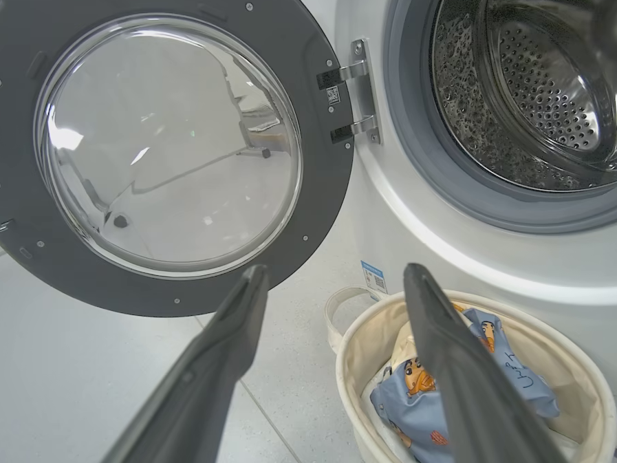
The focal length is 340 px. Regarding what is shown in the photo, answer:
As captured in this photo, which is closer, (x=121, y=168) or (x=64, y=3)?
(x=64, y=3)

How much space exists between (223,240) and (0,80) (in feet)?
0.967

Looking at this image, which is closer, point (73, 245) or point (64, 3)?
point (64, 3)

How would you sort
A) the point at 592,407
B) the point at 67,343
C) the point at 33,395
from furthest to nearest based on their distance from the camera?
the point at 67,343, the point at 33,395, the point at 592,407

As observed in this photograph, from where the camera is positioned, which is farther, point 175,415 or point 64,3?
point 64,3

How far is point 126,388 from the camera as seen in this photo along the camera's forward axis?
0.801 m

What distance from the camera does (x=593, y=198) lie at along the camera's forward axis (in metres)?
0.319

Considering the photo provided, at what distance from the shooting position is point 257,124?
1.465ft

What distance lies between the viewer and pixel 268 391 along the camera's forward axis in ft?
2.292

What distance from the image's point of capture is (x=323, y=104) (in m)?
0.472

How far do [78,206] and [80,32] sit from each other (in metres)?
0.188

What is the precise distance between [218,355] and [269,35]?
416 mm

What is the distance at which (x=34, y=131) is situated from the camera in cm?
36.9

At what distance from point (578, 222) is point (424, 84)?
10.86 inches

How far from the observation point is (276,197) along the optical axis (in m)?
0.507

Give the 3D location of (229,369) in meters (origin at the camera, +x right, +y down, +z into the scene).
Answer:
(-0.018, 0.032, 0.081)

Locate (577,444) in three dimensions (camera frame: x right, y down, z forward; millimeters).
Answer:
(303, 242, 354)

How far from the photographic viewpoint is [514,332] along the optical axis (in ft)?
1.440

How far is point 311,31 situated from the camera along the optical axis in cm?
42.1

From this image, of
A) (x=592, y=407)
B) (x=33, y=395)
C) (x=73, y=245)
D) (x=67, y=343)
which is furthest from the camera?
(x=67, y=343)

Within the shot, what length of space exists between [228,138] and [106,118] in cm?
13.3

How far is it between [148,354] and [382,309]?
0.652 meters

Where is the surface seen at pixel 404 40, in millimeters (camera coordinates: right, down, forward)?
(122, -244, 418)
